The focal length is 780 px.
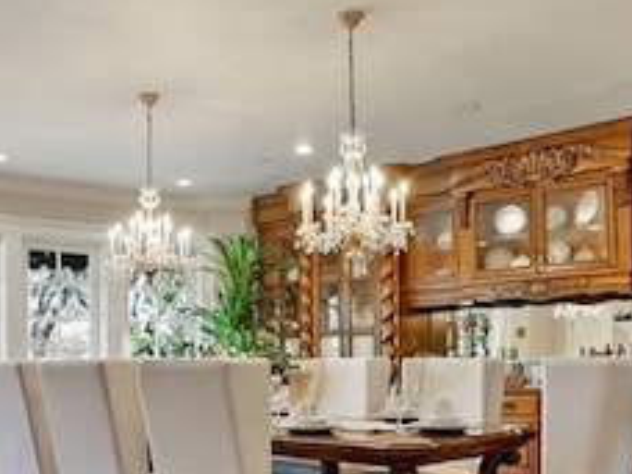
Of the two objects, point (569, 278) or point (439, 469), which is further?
point (569, 278)

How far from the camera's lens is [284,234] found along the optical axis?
7770mm

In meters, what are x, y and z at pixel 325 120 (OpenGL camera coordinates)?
(0.03, 0.76, -5.61)

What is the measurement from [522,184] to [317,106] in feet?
6.46

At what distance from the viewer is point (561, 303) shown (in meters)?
6.36

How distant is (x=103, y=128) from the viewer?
5548 millimetres

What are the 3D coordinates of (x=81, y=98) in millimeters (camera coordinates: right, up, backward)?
(-1482, 840, -4904)

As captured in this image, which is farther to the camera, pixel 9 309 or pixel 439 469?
pixel 9 309

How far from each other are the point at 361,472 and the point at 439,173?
11.9ft

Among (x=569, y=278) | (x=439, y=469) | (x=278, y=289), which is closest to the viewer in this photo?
(x=439, y=469)

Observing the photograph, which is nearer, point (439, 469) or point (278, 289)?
point (439, 469)

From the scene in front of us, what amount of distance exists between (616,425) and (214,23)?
2551 millimetres

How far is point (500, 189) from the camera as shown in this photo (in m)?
6.52

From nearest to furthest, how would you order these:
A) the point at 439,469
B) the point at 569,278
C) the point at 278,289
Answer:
the point at 439,469, the point at 569,278, the point at 278,289

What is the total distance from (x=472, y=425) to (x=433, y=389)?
86 centimetres

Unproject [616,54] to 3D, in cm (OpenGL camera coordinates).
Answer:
(158, 94, -466)

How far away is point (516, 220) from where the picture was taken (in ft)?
21.2

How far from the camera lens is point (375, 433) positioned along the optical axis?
3317 mm

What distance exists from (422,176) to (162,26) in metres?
3.48

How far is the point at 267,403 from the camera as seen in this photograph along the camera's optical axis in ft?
9.23

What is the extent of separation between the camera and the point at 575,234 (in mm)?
6162

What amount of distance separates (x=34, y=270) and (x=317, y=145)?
2943mm

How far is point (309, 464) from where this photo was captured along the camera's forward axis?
4.13m
